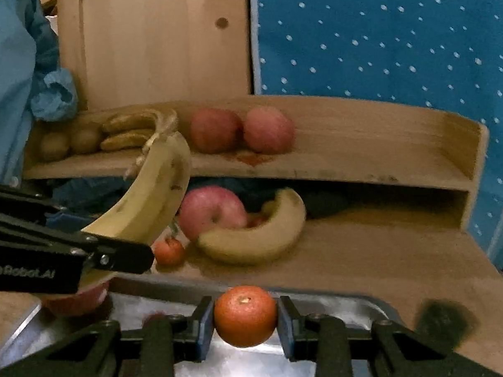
Image-space vertical direction needed to move the small kiwi at (53, 147) onto the banana at (261, 244): up or down? down
The banana at (261, 244) remains still. In the picture, must the wooden board at (154, 19) travel down or up to get to it? down
Looking at the picture, would you say the banana at (261, 244) is left or right of the blue dotted cloth at (449, 27)? left
